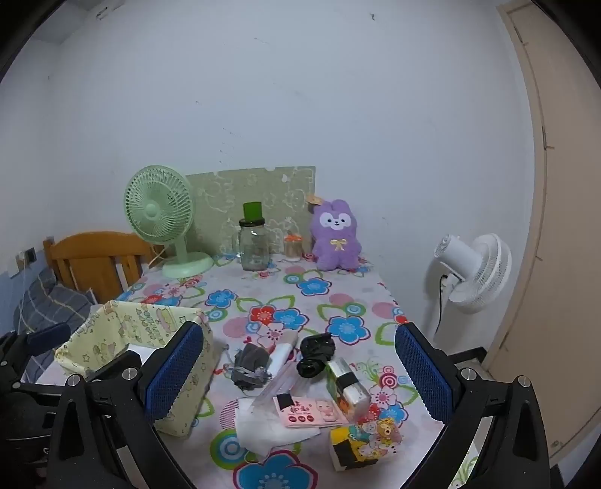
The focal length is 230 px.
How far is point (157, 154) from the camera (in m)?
0.65
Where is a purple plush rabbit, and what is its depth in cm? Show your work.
Pixel: (337, 246)
Endpoints: (313, 237), (356, 233)
Size in pixels = sqrt((356 - 313)**2 + (237 - 233)**2) = 43 px
Real size ~ 12.1 cm
Depth = focal length * real size / size in pixels = 230 * 12.1 / 43 = 64.7 cm
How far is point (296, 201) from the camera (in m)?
0.72
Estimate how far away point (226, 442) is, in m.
0.19
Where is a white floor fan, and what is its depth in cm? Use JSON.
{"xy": [480, 267], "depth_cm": 56.3}
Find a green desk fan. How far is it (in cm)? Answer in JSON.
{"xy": [157, 201], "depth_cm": 48.3}
